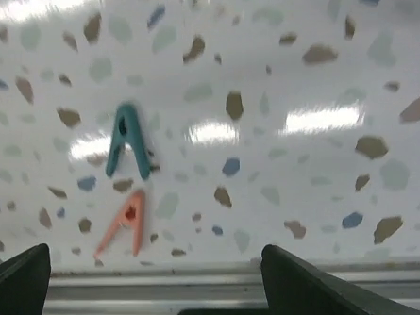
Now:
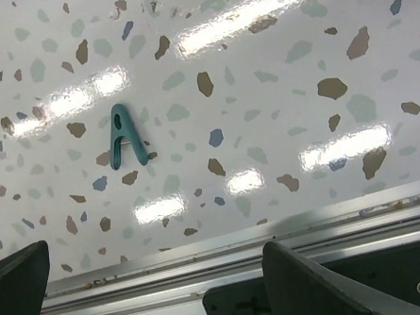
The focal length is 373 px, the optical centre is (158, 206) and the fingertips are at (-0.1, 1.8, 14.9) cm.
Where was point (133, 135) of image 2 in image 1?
[138, 144]
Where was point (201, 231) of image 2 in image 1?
[190, 255]
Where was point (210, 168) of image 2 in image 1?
[216, 196]
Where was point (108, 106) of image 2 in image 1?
[113, 100]
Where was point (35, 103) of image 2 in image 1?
[21, 74]
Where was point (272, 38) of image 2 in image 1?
[325, 76]
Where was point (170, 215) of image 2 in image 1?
[160, 232]
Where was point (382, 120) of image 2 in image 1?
[410, 192]
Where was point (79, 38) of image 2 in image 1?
[92, 10]
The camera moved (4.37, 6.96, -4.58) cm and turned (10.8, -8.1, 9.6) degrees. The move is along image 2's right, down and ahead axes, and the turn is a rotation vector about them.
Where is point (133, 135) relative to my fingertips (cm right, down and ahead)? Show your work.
In image 1: (138, 144)
Lens distortion: small
With the camera's turn undone = (138, 144) rotated by (-10.8, 8.1, -9.6) degrees = (187, 214)
Parallax in y = 214 - 135 = 79 px
Pixels from centre = 214 - 206 = 8 px
Depth = (focal length * move down - pixels from centre * move ahead) / parallax = (373 * 6.96 - 8 * (-4.58)) / 79 = (2596.08 - (-36.64)) / 79 = 2632.72 / 79 = 33.3 cm
Right of the camera = (x - centre x) * depth / focal length = (133 - 158) * 33.3 / 373 = -2.2 cm
Down from the camera = (y - centre y) * depth / focal length = (135 - 206) * 33.3 / 373 = -6.3 cm
Offset = (right, down, depth) - fingertips = (-2.2, -6.3, 33.3) - (-0.1, 1.8, 14.9) = (-2.1, -8.1, 18.4) cm
Is that point where the fingertips would close? no
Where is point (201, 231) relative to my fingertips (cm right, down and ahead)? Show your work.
In image 1: (190, 255)
Lens distortion: small
With the camera's turn undone = (190, 255) rotated by (-10.8, 8.1, -9.6) degrees = (261, 320)
Parallax in y = 320 - 231 = 89 px
Pixels from centre = 320 - 206 = 114 px
Depth = (focal length * move down - pixels from centre * move ahead) / parallax = (373 * 6.96 - 114 * (-4.58)) / 89 = (2596.08 - (-522.12)) / 89 = 3118.2 / 89 = 35.0 cm
Right of the camera = (x - centre x) * depth / focal length = (201 - 158) * 35.0 / 373 = 4.0 cm
Down from the camera = (y - centre y) * depth / focal length = (231 - 206) * 35.0 / 373 = 2.3 cm
Offset = (right, down, depth) - fingertips = (4.0, 2.3, 35.0) - (-0.1, 1.8, 14.9) = (4.1, 0.5, 20.1) cm
Is that point where the fingertips would close? no
